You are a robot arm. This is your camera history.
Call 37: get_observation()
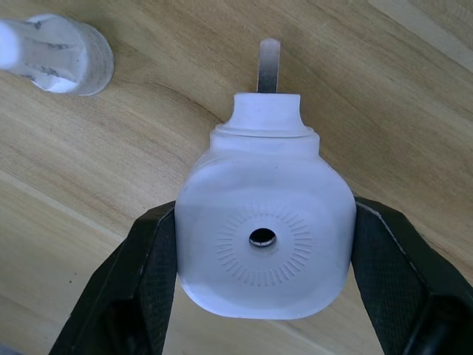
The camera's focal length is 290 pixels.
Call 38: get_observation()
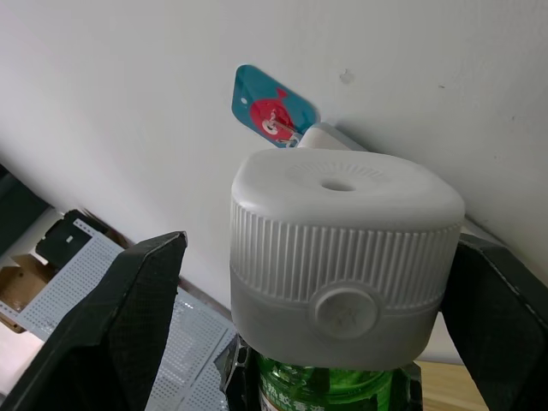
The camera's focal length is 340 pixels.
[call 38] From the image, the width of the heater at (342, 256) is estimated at 50 mm.
